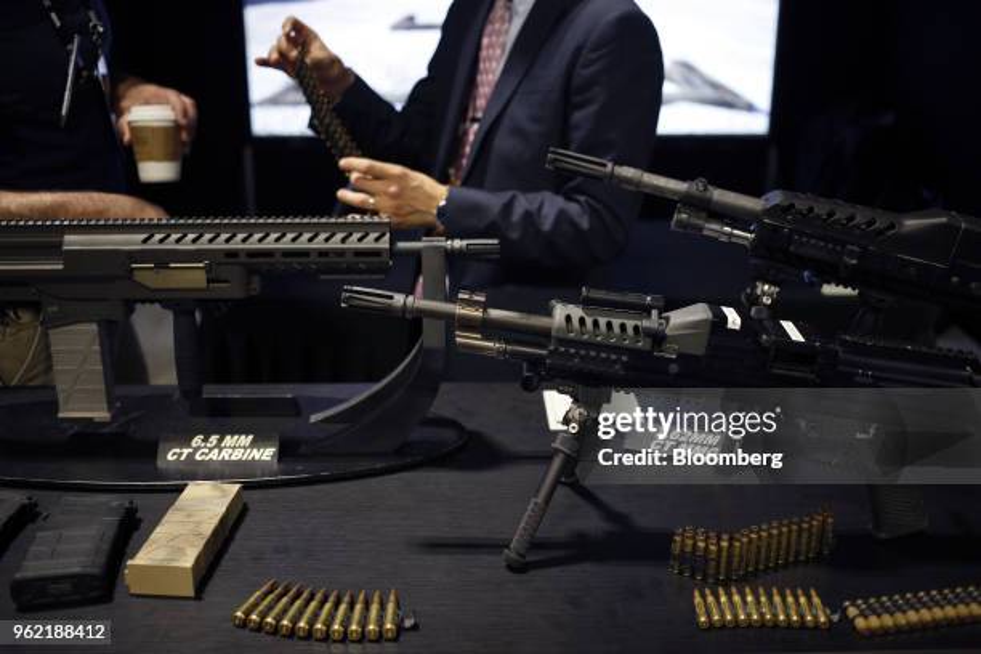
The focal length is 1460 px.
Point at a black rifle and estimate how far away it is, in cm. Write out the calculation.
Location: (659, 359)
Endpoints: (342, 302), (976, 364)
Apparent span = √((976 - 342)² + (364 - 302)²) = 637 px
Actual span ≈ 71.6 cm
Distance = focal length × actual span / apparent span = 1460 × 71.6 / 637 = 164.1 cm
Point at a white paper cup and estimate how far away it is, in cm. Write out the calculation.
Location: (156, 143)
Endpoints: (148, 104), (164, 181)
Apparent span = √((164 - 148)² + (181 - 104)²) = 79 px
Actual span ≈ 11.7 cm
Distance = focal length × actual span / apparent span = 1460 × 11.7 / 79 = 216.2 cm
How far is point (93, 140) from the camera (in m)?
2.241
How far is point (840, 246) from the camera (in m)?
1.665
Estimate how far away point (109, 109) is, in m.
2.252
